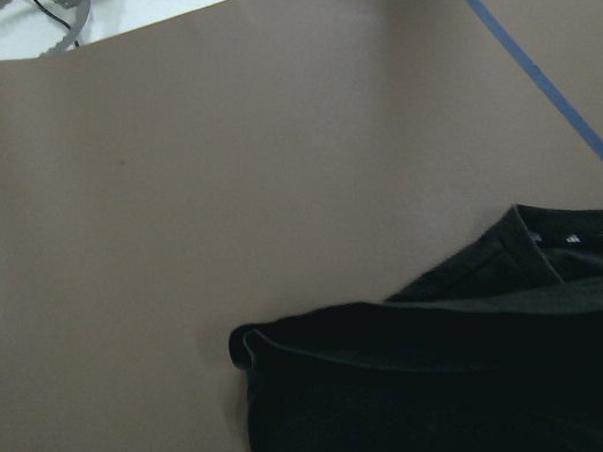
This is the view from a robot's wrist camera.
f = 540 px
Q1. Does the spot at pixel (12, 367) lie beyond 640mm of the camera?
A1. No.

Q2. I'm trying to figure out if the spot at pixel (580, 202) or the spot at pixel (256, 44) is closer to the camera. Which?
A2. The spot at pixel (580, 202).

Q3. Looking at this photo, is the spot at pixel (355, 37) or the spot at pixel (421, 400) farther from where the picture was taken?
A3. The spot at pixel (355, 37).

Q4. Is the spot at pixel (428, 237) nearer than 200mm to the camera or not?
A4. No.

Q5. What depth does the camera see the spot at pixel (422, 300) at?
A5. 290mm.

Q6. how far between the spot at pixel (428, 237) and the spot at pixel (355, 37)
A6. 168mm.

